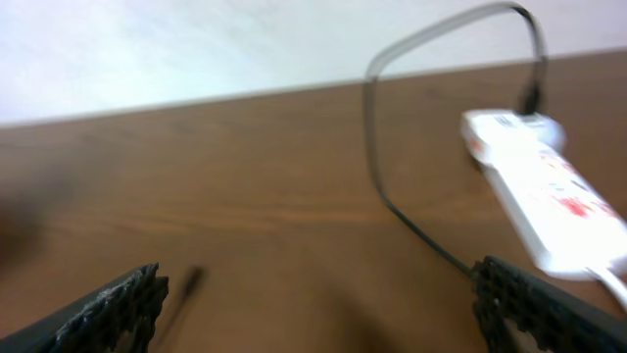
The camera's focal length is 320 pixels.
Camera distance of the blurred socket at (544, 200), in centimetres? I'd estimate 25.0 cm.
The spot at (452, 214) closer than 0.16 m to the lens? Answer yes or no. No
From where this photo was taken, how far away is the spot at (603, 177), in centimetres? 29.5 cm.
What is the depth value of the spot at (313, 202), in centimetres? It's roughly 33.8 cm from the lens.
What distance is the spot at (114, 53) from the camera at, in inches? 23.0 in, roughly.
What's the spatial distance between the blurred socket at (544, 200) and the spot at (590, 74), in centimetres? approx 32.9 cm
